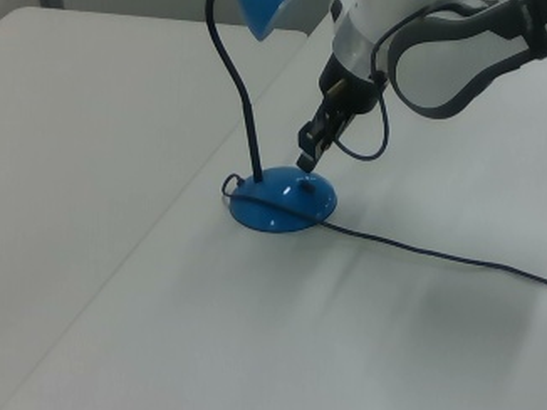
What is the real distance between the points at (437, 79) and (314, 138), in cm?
23.3
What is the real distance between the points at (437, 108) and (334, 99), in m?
0.19
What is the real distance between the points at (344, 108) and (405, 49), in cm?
18.9
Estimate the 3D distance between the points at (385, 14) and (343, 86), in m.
0.11
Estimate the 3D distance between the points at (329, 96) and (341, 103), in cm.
1.6
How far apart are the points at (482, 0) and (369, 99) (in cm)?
18.4
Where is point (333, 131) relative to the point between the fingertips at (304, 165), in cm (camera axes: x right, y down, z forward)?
3.3, -3.3, -7.2
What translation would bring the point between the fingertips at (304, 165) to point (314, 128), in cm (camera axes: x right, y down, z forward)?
1.0, -3.3, -10.3
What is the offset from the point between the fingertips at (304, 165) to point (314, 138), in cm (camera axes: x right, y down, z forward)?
1.0, -2.1, -10.7
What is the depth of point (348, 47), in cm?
113.5
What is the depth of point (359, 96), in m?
1.17
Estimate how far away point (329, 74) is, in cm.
117.8
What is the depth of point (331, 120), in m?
1.20
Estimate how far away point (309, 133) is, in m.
1.20
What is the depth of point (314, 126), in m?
1.20
